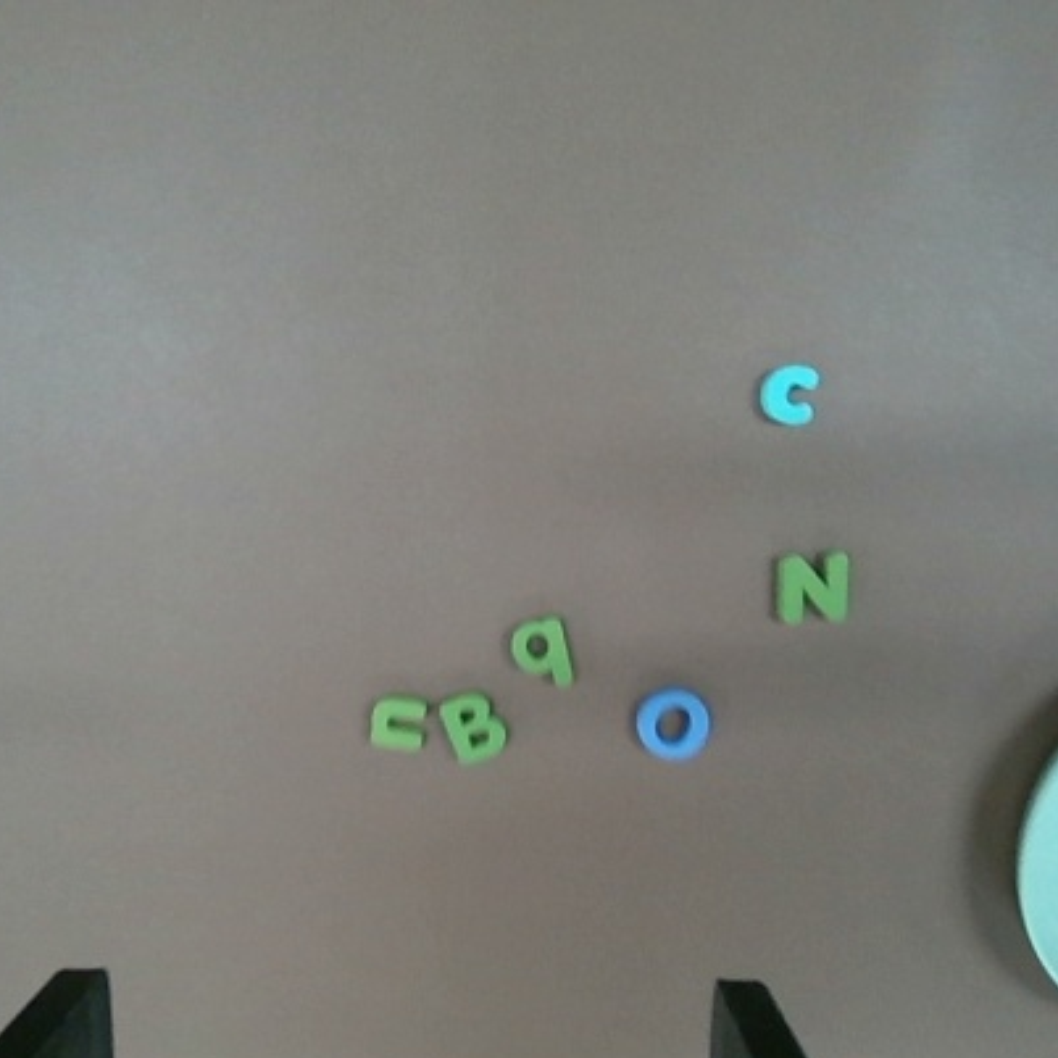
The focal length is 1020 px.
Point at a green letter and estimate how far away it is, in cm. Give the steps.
Location: (477, 735)
Edges: (461, 696), (488, 758)
Apparent span = √((488 - 461)² + (758 - 696)²) = 68 px
Actual span ≈ 3.3 cm
Distance from the camera = focal length · actual span / apparent span = 1020 · 3.3 / 68 = 49.5 cm
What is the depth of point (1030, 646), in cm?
47.6
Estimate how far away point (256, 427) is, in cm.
44.5
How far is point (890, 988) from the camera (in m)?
0.518
